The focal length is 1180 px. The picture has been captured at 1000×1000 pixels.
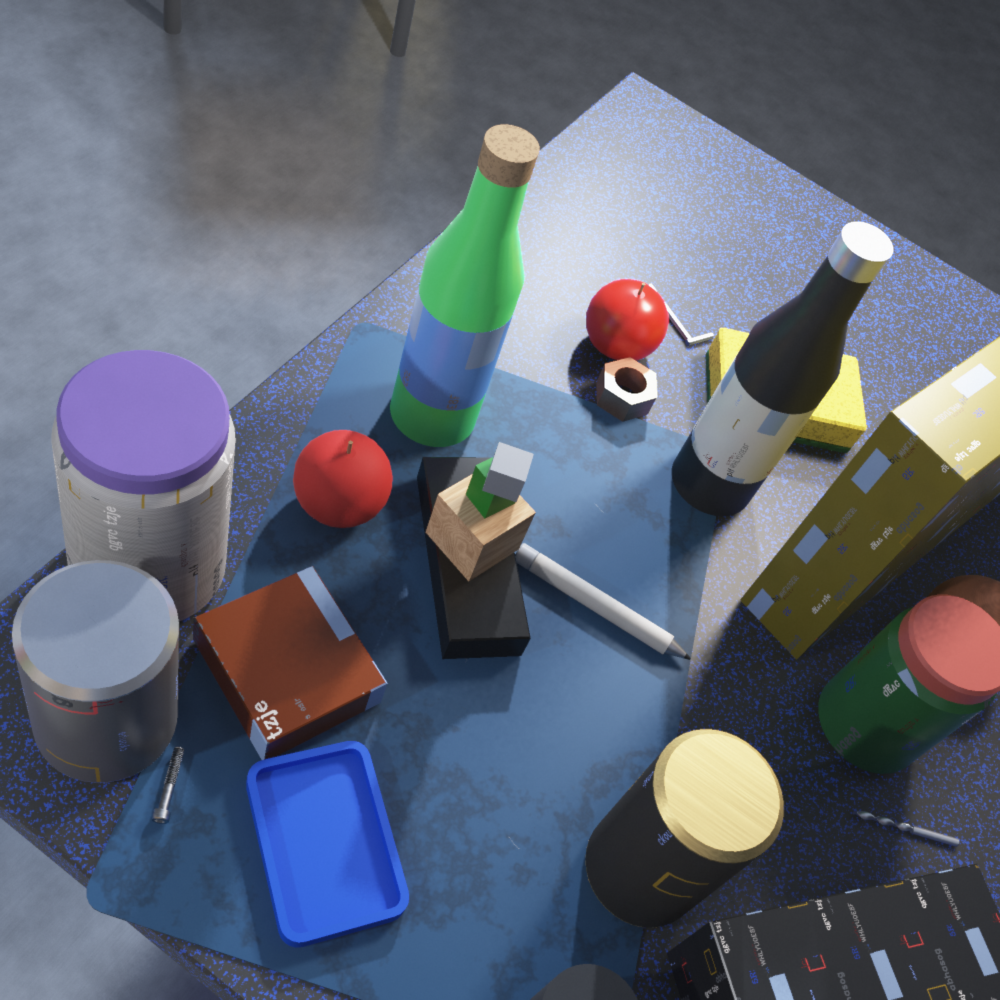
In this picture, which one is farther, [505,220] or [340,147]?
[340,147]

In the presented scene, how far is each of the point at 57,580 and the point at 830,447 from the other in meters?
0.558

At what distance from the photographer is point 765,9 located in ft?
7.944

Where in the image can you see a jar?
(913, 684)

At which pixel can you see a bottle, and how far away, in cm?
(777, 379), 70.2 cm

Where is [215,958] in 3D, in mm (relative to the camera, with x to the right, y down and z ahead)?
(-141, 227, 584)

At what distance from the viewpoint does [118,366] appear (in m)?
0.588

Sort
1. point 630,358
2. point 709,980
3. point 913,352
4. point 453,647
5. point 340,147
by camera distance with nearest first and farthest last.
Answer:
1. point 709,980
2. point 453,647
3. point 630,358
4. point 913,352
5. point 340,147

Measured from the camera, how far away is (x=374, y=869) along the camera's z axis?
0.621m

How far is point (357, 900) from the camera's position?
0.610 metres

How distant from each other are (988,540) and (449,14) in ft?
5.423

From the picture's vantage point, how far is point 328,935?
1.939ft

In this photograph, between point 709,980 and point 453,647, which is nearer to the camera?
point 709,980

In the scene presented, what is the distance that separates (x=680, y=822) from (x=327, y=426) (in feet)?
1.199

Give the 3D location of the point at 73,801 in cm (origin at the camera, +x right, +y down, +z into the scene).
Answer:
(-22.1, 15.6, 61.0)

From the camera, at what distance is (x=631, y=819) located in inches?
22.96

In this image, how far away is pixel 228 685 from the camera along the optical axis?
25.33 inches

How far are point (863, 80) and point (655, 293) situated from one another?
1.765 metres

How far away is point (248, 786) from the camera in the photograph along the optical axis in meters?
0.623
